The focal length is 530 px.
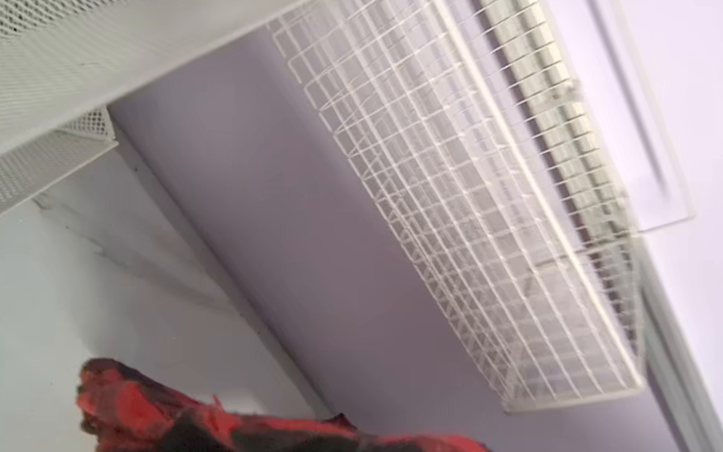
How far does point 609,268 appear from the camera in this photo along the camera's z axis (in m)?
0.409

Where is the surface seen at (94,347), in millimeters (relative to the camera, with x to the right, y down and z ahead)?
(-218, 94, 459)

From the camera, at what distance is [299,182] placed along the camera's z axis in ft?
1.679

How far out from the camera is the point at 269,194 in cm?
53.5

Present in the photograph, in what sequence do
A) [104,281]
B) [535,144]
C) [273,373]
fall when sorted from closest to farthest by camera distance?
[535,144] → [104,281] → [273,373]

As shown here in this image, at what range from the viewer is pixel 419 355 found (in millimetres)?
570

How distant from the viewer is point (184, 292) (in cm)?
53.6

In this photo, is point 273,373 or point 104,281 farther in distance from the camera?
point 273,373

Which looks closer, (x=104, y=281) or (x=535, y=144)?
(x=535, y=144)

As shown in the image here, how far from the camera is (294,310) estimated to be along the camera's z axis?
0.609 meters

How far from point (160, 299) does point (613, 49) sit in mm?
430

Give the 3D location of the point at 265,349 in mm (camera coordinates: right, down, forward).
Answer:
(-102, 125, 593)

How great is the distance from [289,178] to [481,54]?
0.225 meters

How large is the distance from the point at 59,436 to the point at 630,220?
0.455 meters

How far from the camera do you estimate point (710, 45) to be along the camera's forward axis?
32.6 centimetres

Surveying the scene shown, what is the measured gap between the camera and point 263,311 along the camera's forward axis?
0.626 metres

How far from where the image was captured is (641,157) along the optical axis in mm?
378

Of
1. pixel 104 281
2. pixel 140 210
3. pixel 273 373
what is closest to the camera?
pixel 104 281

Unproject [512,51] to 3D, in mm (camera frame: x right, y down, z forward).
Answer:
(104, -111, 356)

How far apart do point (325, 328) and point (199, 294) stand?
14.1 cm

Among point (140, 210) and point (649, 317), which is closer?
point (649, 317)

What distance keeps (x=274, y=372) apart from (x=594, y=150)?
397mm

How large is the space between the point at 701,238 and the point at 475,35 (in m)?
0.228
